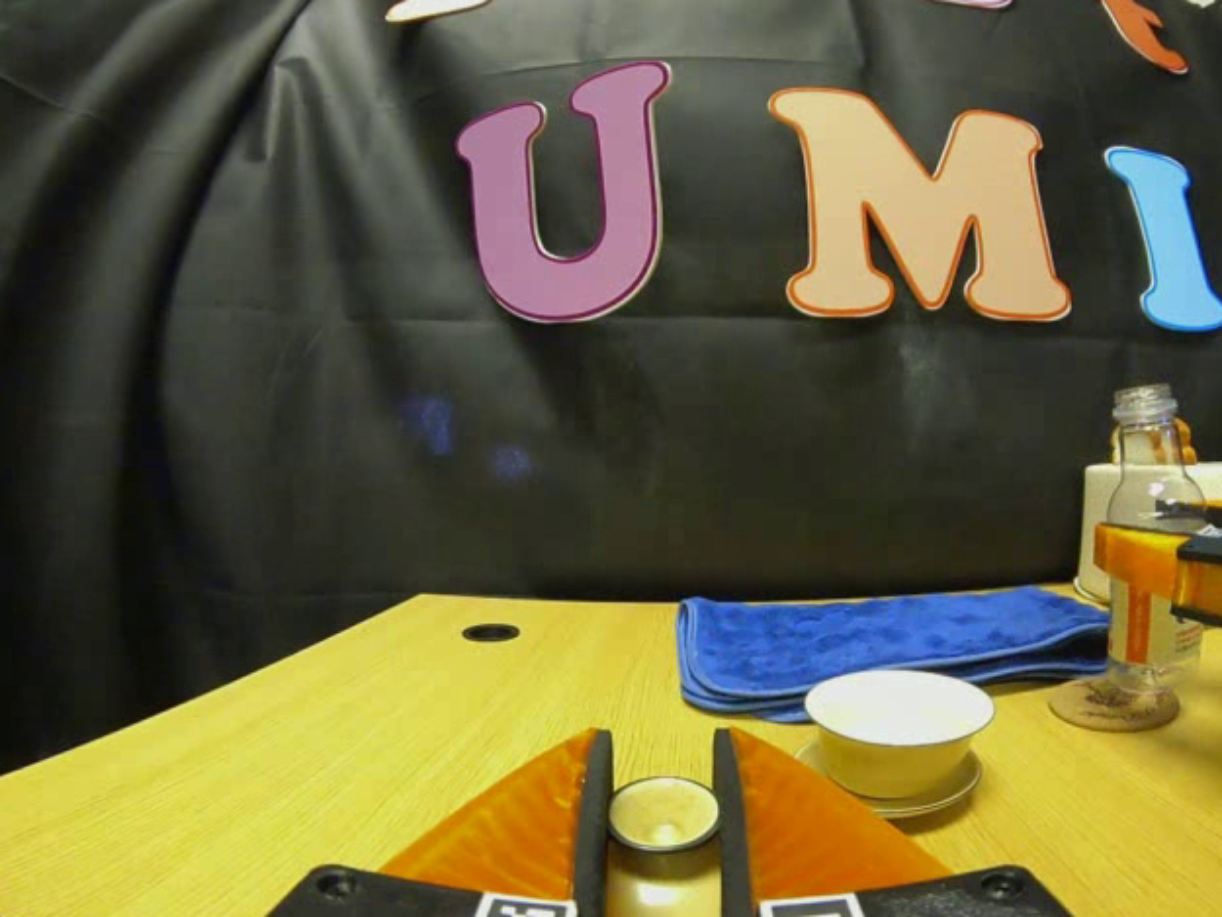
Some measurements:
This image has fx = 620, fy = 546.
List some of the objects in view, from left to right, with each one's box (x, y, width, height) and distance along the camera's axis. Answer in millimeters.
1. purple letter U: [456, 61, 215, 262], 627 mm
2. blue towel: [676, 587, 433, 136], 393 mm
3. orange letter M: [770, 88, 301, 233], 584 mm

